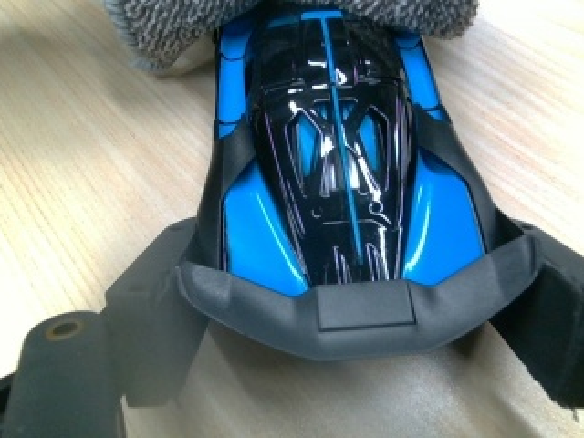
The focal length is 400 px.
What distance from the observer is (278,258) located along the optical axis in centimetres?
7.0

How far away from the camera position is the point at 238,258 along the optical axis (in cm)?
7.0

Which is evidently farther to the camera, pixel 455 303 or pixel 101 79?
pixel 101 79

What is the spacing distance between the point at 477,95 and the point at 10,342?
161 mm

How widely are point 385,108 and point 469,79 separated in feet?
0.263

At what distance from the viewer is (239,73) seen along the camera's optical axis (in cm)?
10.1

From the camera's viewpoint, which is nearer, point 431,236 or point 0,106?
point 431,236

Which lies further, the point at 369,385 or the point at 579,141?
the point at 579,141

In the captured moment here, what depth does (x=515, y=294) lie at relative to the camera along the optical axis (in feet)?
0.196

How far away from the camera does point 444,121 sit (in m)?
0.087

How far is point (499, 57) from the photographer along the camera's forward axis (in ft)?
0.485

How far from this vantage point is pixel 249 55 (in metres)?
0.102

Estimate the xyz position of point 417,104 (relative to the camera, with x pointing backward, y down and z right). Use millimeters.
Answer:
(-89, -26, 29)

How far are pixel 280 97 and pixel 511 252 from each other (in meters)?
0.055

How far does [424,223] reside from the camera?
0.240 ft

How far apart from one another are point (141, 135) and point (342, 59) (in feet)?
0.260

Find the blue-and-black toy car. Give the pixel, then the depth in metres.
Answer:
(338, 156), 0.079 metres

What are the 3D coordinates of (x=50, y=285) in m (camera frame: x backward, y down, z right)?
(-0.111, 0.018, -0.066)
